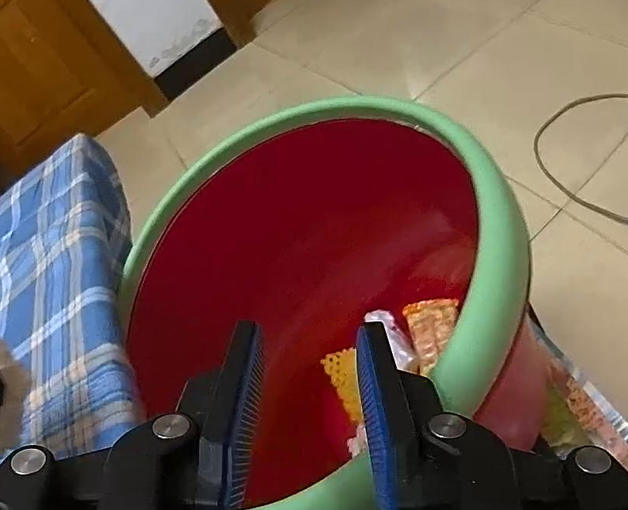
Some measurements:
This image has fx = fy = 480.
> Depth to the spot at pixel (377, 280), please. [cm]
39.9 cm, roughly.
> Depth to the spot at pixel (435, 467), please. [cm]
7.6 cm, roughly.
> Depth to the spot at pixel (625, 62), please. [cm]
85.8 cm, roughly.
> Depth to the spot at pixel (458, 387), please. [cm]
13.8 cm, roughly.
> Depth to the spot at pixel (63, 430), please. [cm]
19.9 cm, roughly.
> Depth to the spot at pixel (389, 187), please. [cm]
30.2 cm, roughly.
